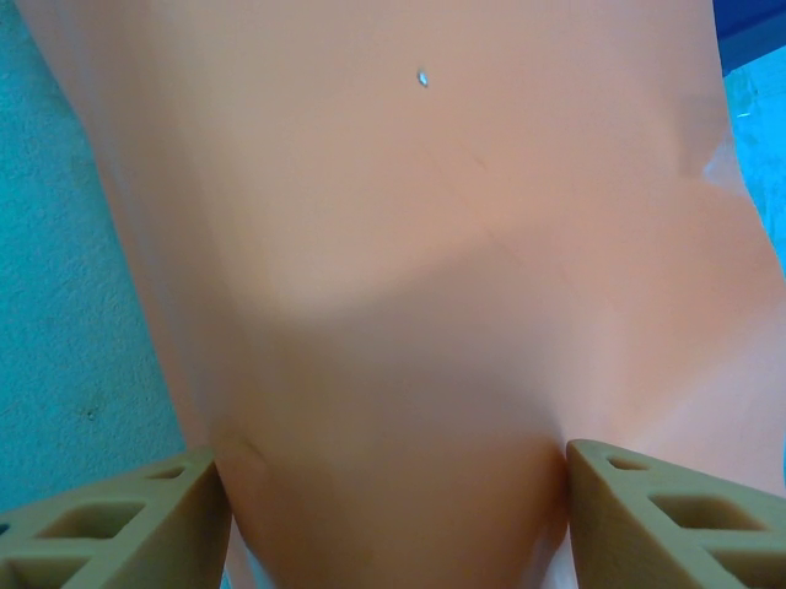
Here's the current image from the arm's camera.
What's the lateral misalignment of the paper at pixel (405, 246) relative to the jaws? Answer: Right: 0.2 cm.
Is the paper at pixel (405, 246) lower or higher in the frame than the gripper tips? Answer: Higher.
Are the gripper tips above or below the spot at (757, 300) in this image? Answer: Below.
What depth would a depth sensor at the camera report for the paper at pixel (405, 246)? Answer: 7.5 cm.
